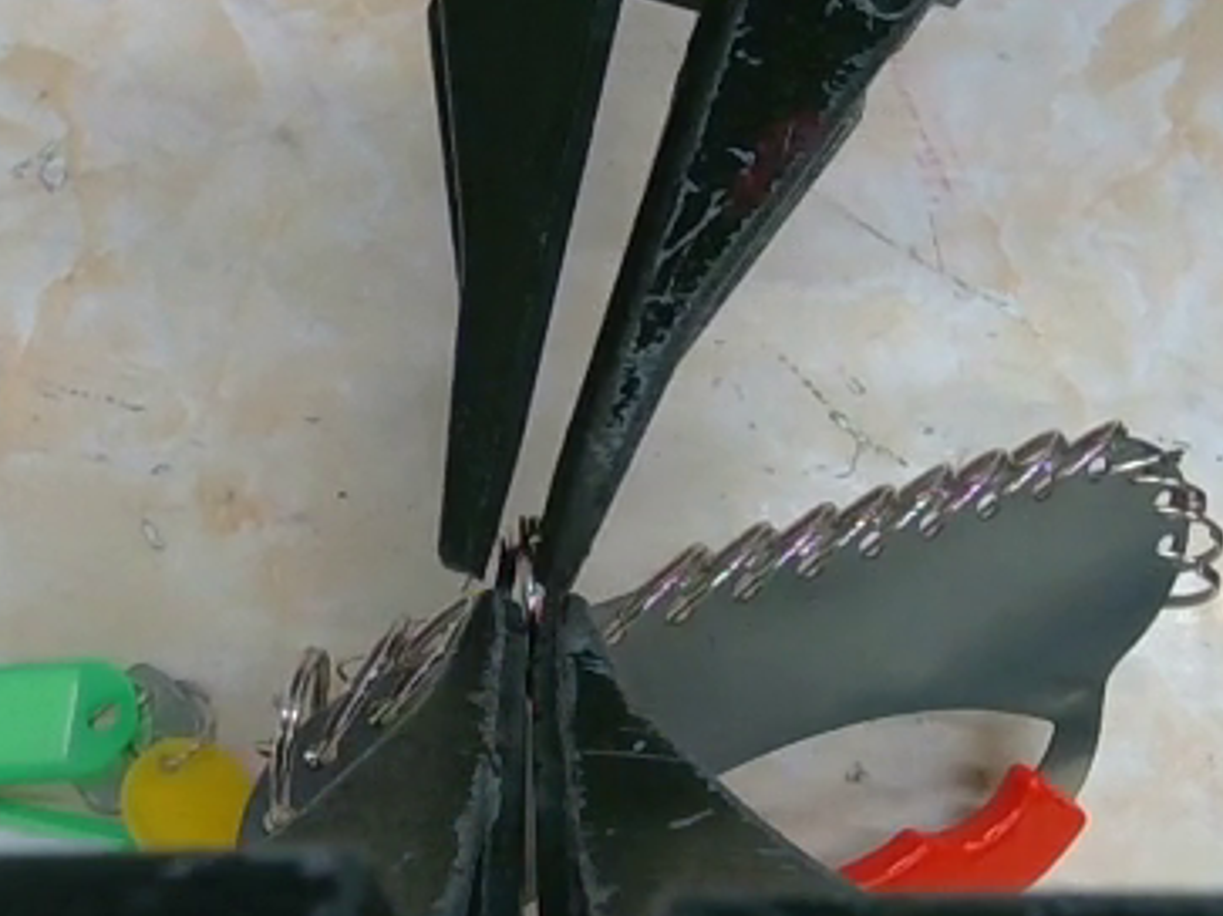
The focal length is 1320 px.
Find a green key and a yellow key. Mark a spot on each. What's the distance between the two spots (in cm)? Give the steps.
Green key: at (21, 722), depth ≈ 23.0 cm
Yellow key: at (186, 789), depth ≈ 22.1 cm
Difference in the image plane ≈ 3.3 cm
Depth difference = 23.0 − 22.1 = 0.9 cm
Total distance = √(difference in the image plane² + depth difference²) = √(3.3² + 0.9²) = 3.4 cm
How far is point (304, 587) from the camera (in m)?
0.245
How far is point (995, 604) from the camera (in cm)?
19.6
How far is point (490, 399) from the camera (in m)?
0.137
